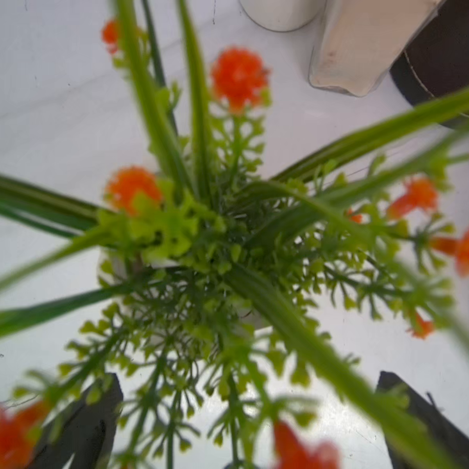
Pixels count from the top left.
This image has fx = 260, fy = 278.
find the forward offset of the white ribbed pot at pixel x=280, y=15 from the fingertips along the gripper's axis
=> 15 centimeters.
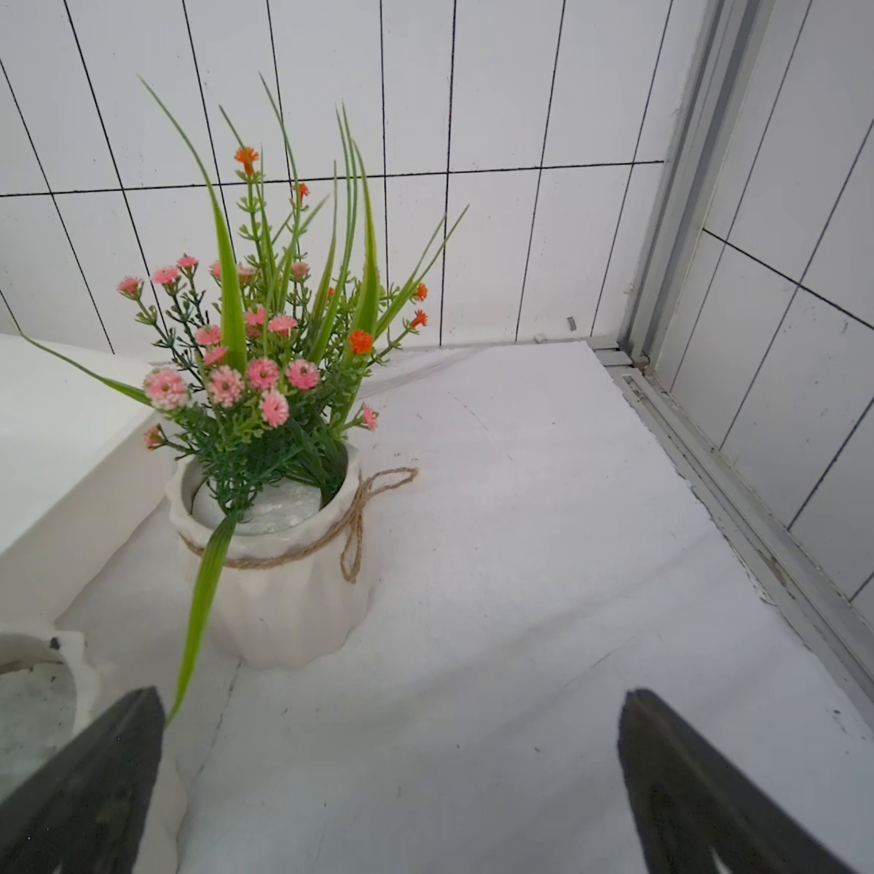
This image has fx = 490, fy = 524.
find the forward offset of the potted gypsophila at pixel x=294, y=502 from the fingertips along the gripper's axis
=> 11 centimeters.
